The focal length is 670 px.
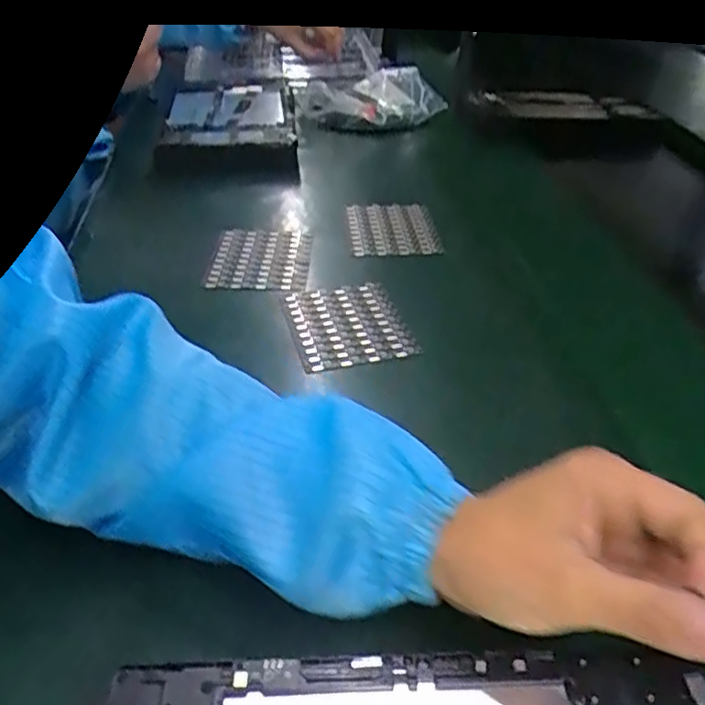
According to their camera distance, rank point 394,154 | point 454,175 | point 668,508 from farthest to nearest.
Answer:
point 454,175
point 394,154
point 668,508

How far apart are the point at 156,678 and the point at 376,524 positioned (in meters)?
0.104

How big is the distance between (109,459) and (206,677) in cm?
10.8

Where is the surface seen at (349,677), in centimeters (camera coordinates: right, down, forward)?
(-0.1, 12.6, 26.1)

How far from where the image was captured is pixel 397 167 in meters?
0.858

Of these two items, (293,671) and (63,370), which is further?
(63,370)

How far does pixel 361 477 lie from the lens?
27.3cm

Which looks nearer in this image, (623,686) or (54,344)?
(623,686)

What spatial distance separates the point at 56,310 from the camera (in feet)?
1.022

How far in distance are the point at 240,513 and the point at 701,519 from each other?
179 mm

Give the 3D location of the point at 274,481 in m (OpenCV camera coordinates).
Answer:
(-0.034, 0.055, 0.290)

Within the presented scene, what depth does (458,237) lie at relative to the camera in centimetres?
95.7

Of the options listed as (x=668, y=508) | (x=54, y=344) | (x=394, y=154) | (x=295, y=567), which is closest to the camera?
(x=668, y=508)

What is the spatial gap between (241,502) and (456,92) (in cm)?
81.8

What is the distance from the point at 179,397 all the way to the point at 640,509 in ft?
0.671

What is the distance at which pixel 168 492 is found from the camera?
0.990ft

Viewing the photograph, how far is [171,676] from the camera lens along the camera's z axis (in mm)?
261

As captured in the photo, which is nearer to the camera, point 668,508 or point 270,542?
point 668,508

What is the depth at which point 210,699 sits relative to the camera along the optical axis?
0.839 ft

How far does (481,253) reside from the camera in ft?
3.121

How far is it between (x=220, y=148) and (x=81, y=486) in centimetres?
54.8

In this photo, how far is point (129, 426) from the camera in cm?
31.6

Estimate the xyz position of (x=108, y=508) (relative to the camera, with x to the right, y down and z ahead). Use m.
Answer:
(-0.113, 0.072, 0.312)
